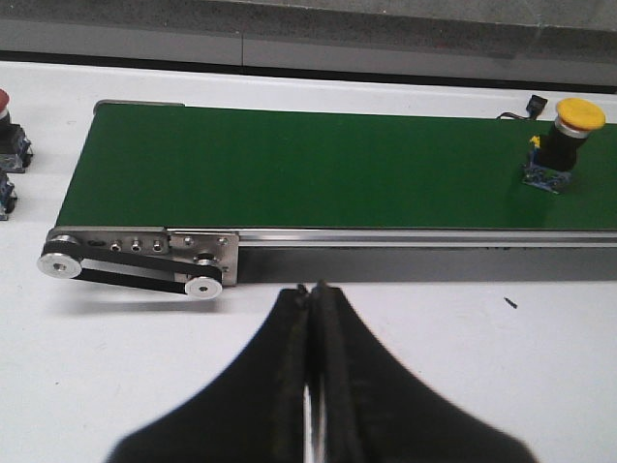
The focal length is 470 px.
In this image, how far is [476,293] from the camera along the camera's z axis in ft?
1.394

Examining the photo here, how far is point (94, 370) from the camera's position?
1.123 feet

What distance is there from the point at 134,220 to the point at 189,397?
130mm

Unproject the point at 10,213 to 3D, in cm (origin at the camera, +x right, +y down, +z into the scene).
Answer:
(-26.3, -1.6, 42.2)

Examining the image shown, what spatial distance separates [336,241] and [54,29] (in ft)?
1.435

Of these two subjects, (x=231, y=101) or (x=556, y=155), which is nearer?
(x=556, y=155)

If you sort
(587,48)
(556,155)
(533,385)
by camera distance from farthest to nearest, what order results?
(587,48) → (556,155) → (533,385)

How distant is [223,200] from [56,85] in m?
0.320

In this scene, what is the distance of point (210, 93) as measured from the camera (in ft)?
1.876

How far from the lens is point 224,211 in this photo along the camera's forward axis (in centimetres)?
36.0

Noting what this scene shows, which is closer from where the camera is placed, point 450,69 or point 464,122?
point 464,122

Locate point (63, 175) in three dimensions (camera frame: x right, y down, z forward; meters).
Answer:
(-0.235, -0.054, 0.459)

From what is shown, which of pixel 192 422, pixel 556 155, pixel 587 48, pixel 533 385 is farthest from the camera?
pixel 587 48

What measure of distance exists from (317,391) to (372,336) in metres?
0.017

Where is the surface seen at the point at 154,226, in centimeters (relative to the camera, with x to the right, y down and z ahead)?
(-11.1, -0.4, 34.3)

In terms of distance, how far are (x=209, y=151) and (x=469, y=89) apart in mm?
411

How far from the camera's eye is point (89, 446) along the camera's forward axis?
31.0 centimetres

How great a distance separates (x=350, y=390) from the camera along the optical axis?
0.072 meters

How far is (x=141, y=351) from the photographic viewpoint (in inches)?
13.99

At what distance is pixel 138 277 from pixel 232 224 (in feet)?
0.259

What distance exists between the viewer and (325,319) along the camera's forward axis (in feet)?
0.322

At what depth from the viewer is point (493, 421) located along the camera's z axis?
353mm

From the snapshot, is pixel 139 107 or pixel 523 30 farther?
pixel 523 30
